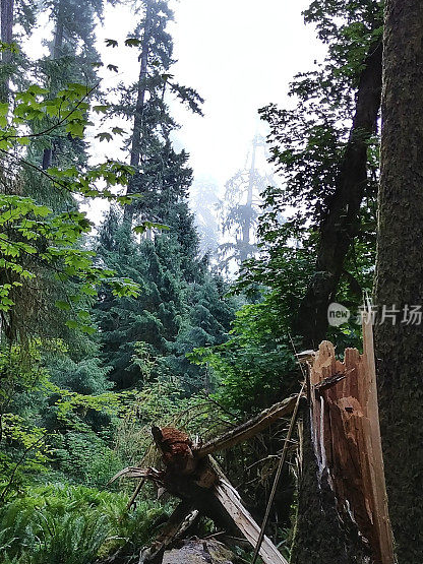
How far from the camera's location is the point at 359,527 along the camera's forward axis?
3.48 meters

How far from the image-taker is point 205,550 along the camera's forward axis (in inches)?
185

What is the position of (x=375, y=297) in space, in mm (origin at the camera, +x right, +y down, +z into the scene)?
(1419, 135, 5202)

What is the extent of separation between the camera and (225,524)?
5.26 metres

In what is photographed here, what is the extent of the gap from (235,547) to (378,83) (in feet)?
23.3

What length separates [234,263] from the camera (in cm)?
5971

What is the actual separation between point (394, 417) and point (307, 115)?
5827 mm

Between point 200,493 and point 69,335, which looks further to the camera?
point 69,335

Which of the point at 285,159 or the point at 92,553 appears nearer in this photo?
the point at 92,553

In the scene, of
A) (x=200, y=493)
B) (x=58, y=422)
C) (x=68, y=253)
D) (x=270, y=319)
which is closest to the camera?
(x=68, y=253)

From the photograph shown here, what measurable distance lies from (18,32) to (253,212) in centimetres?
3280

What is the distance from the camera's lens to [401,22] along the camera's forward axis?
5.56m

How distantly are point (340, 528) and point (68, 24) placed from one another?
29.8 m

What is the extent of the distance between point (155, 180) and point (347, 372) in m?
23.0

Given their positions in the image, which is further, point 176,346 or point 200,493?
point 176,346

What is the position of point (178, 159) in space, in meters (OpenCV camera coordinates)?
(-1.43, -5.27, 26.00)

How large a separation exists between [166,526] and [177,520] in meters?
0.17

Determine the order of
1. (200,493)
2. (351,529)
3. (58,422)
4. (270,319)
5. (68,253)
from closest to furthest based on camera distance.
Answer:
(351,529)
(68,253)
(200,493)
(270,319)
(58,422)

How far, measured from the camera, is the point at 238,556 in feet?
16.6

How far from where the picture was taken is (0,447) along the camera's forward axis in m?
12.4

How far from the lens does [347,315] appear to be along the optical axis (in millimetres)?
8669

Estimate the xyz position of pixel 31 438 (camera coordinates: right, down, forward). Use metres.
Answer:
(-2.89, 2.50, 9.39)

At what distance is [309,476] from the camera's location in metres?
3.66
